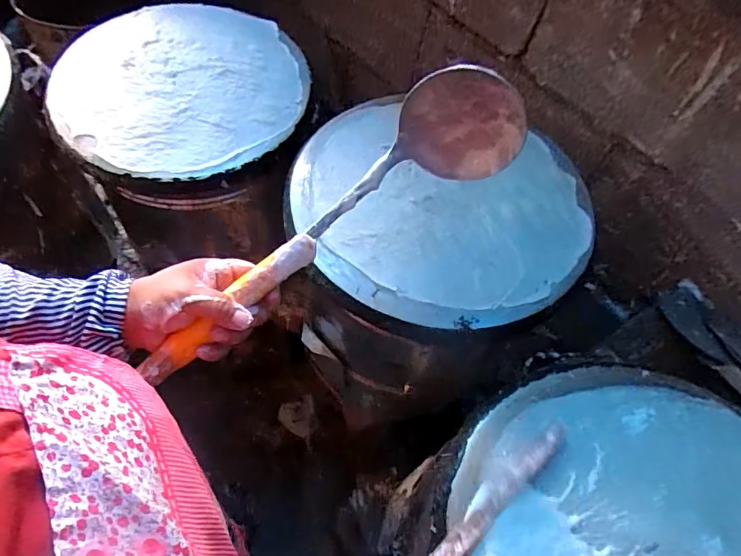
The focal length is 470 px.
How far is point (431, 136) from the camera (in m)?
0.327
